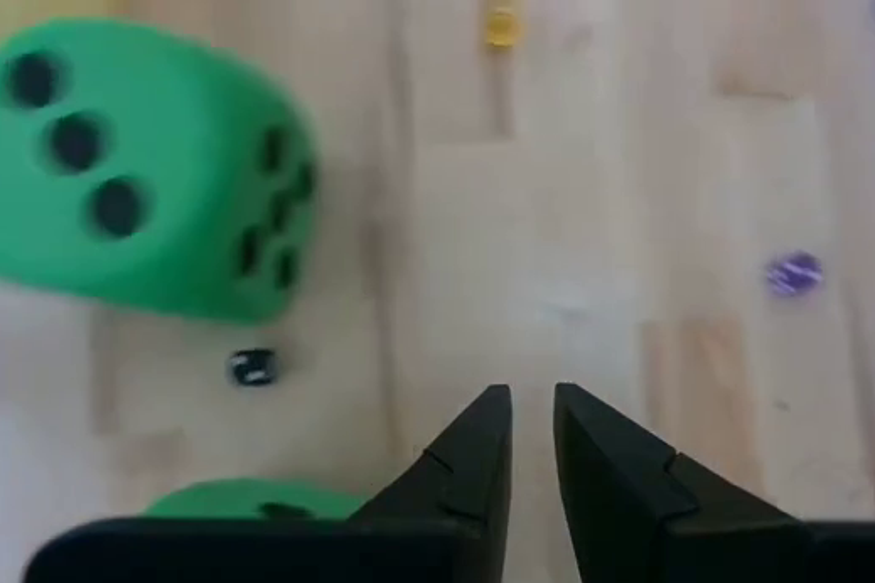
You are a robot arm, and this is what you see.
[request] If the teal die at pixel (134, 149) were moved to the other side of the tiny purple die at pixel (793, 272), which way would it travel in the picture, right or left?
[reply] right
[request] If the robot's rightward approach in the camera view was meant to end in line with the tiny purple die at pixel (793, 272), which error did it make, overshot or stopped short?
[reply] stopped short
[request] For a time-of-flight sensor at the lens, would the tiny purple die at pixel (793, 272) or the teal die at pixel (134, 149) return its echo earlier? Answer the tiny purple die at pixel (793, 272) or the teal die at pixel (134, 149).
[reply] the teal die
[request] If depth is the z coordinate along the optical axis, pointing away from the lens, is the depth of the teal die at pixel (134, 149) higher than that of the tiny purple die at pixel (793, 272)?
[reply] no
